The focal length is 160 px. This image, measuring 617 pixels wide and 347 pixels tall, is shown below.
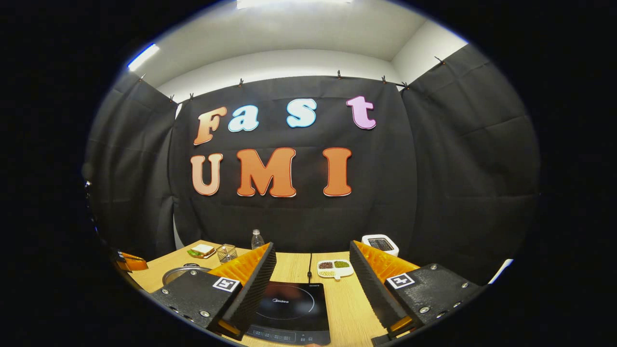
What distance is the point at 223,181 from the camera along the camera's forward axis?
89.4cm

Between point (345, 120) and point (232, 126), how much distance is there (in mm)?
768

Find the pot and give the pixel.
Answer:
(177, 273)

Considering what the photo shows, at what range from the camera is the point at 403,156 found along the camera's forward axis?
882mm

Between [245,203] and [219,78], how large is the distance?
1.457 m

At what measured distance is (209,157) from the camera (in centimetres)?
88.2

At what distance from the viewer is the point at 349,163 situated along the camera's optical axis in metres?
0.906

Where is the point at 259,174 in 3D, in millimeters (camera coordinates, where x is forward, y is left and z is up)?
(903, 302, 20)

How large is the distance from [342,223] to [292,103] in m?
0.959

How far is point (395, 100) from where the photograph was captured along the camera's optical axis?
938mm

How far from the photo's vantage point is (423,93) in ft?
2.526

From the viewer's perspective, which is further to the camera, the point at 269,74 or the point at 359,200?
the point at 269,74

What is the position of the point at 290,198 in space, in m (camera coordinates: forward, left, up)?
(0.896, 0.111, -0.142)

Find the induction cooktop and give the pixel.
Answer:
[289, 305]

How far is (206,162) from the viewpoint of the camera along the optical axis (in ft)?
2.890

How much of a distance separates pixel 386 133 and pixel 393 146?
110 mm

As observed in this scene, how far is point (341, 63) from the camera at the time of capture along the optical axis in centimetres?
113.5

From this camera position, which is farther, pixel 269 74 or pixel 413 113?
pixel 269 74
